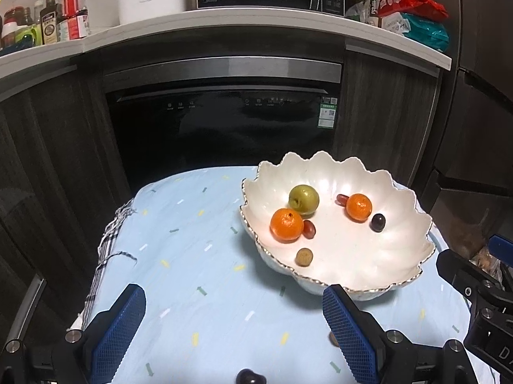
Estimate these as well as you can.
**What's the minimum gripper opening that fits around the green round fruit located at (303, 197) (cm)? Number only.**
4.6

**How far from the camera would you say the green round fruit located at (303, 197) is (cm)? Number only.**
34.4

